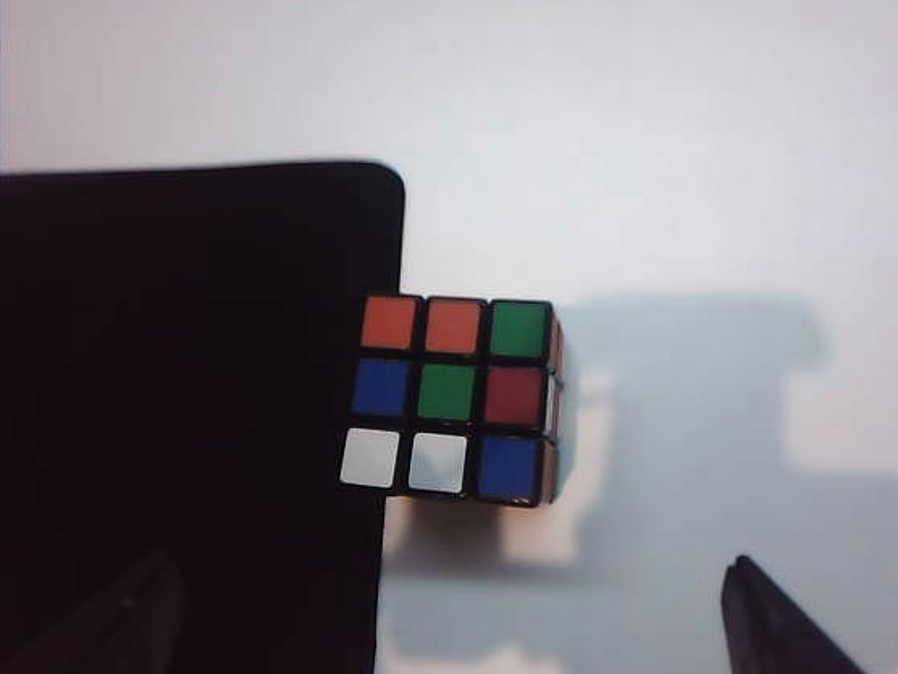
Say whether the scrambled cube seen at 456,396 is less than 5.1 centimetres from the pincer tips. -> no
